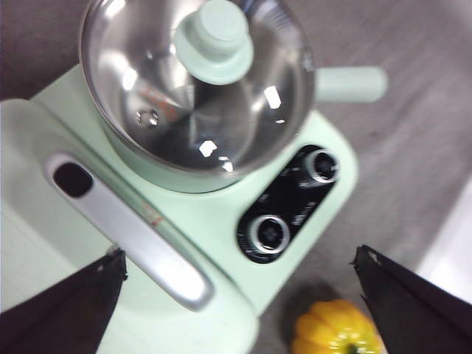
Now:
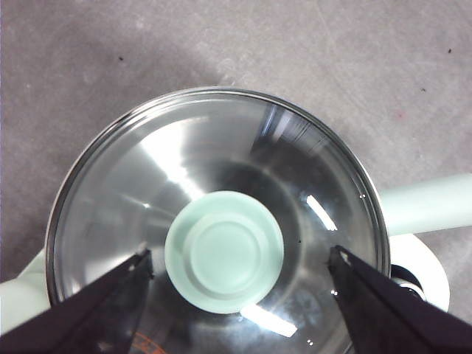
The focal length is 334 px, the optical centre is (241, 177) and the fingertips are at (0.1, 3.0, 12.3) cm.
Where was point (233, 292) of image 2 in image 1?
[228, 40]
